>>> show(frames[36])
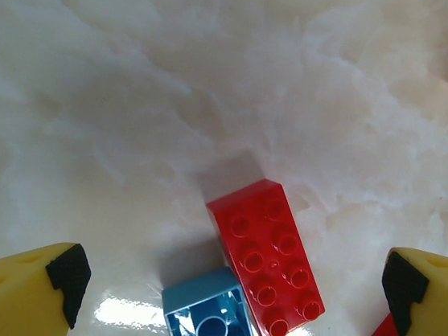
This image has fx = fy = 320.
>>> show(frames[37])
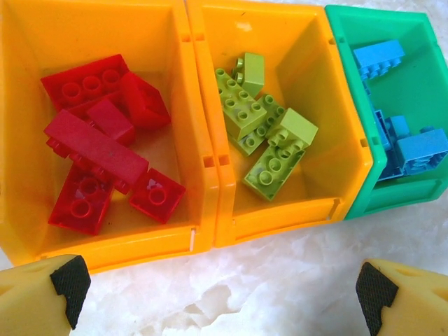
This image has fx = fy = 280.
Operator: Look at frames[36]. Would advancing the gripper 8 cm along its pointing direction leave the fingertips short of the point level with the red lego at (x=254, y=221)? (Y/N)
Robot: N
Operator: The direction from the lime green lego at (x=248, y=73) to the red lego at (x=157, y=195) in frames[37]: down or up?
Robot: down
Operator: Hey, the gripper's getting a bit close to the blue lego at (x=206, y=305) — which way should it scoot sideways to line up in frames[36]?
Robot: left
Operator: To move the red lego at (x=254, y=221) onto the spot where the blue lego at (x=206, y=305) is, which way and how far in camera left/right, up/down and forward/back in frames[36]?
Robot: left 2.0 cm, down 3.4 cm and back 0.2 cm
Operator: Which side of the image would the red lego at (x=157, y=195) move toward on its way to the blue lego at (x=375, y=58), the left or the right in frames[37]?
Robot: right
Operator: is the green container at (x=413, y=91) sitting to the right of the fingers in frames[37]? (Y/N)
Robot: Y
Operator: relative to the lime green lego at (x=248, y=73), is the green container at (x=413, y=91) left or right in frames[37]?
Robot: right
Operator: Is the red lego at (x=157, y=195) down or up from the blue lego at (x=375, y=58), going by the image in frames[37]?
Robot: down
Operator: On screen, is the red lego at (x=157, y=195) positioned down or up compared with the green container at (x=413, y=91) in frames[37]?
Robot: down
